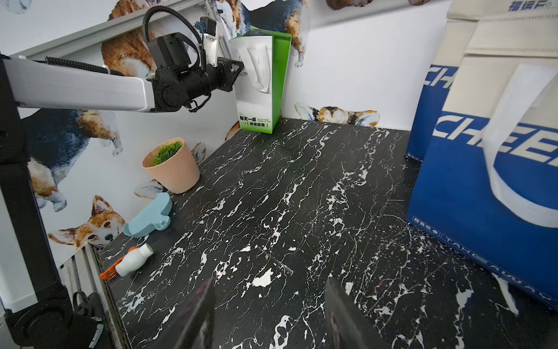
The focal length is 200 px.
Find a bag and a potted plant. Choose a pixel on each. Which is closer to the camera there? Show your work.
Bag: at (483, 202), depth ~ 23.3 cm
Potted plant: at (169, 163), depth ~ 53.5 cm
Comparison: 23.3 < 53.5
Closer to the camera: bag
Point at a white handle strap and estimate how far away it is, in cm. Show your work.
Location: (258, 73)
Edges: (245, 71), (269, 66)
Size in the image = sqrt((269 - 245)**2 + (71 - 66)**2) = 25 px
Real size ~ 6.9 cm
Distance = focal length * real size / size in the image = 200 * 6.9 / 25 = 55.2 cm
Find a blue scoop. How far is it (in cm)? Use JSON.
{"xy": [152, 220], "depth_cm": 52.6}
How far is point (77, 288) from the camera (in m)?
0.476
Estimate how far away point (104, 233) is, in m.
0.612
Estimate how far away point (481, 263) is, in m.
0.266
